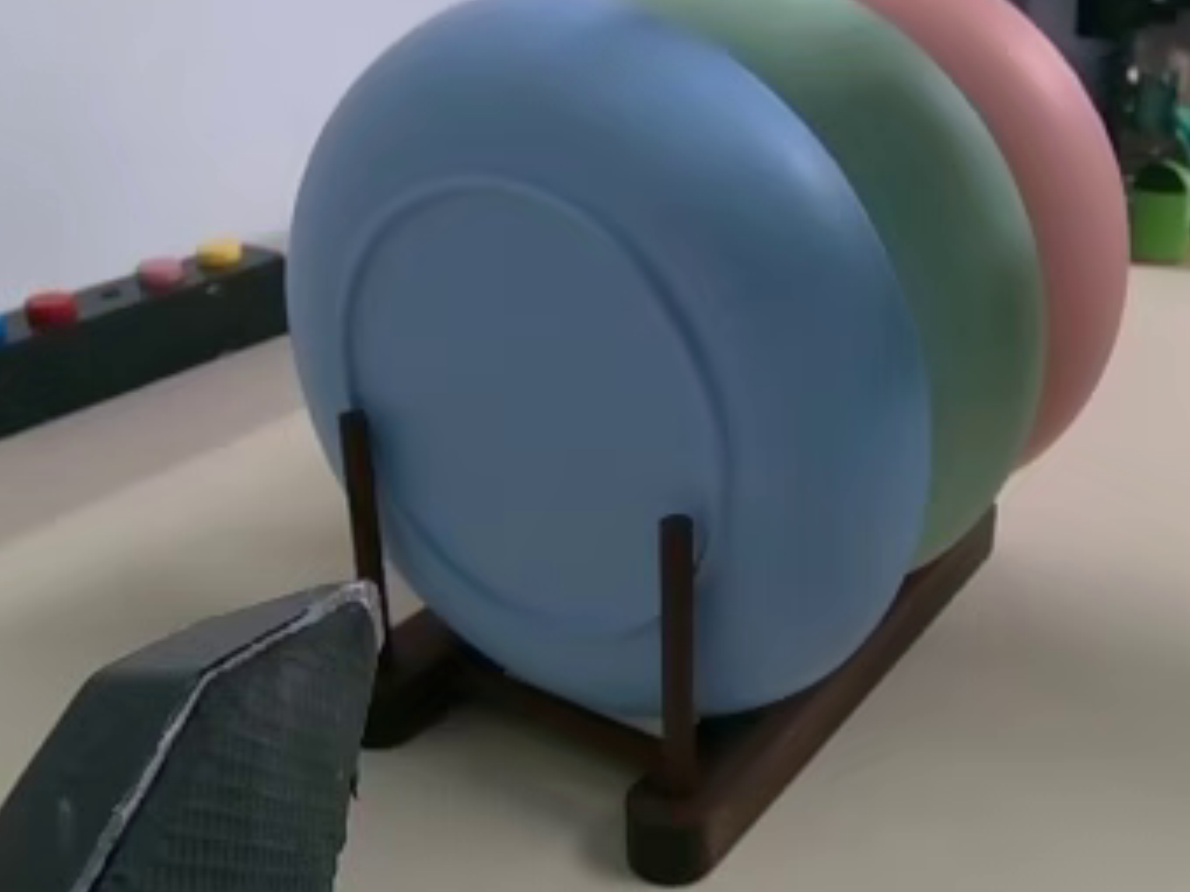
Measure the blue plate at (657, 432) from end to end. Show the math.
True size ≈ 17.9 cm
Endpoints: (418, 33), (808, 684)
Apparent size = √((808 - 418)² + (684 - 33)²) = 759 px
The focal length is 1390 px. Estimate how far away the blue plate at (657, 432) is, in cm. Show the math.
Depth = focal length · true size / apparent size = 1390 · 17.9 / 759 = 32.8 cm
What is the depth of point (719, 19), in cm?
35.2
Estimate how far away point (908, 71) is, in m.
0.346
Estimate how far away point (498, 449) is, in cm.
34.1
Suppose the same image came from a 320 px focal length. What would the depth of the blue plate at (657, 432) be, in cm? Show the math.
Depth = focal length · true size / apparent size = 320 · 17.9 / 759 = 7.5 cm
